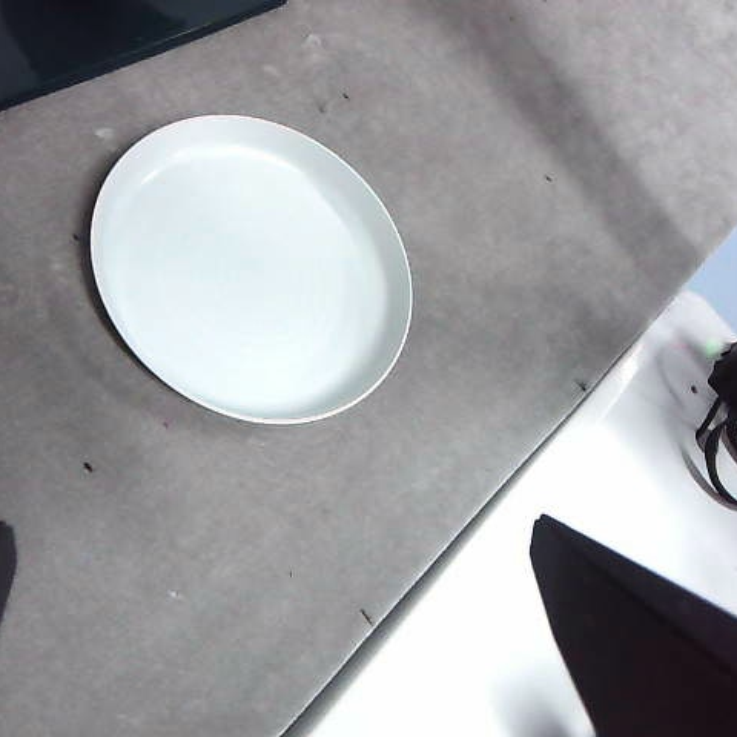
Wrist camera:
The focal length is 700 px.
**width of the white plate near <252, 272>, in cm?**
It's about 18.8 centimetres across.

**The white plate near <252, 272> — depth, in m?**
0.399 metres or so.

